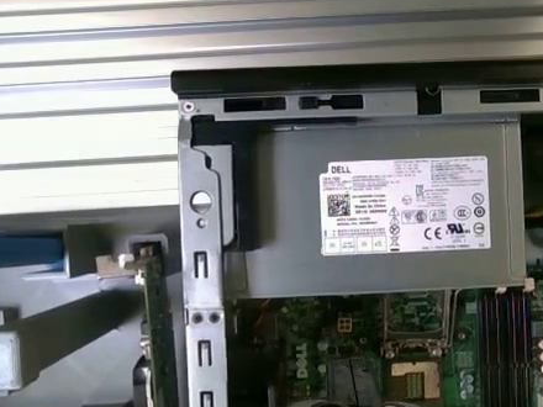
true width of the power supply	7.9 cm
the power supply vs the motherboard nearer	the power supply
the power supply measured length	12.2 cm
